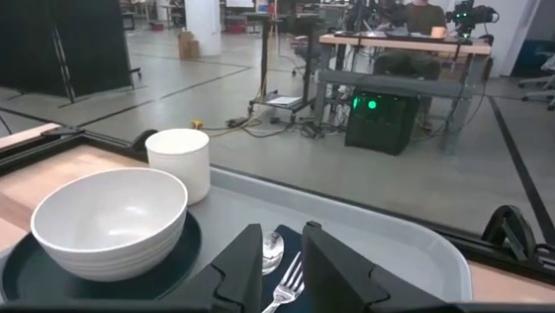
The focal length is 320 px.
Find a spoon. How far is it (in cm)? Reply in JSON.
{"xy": [272, 238], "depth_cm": 37.5}
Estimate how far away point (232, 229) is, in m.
0.42
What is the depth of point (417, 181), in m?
2.31
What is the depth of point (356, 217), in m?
0.43
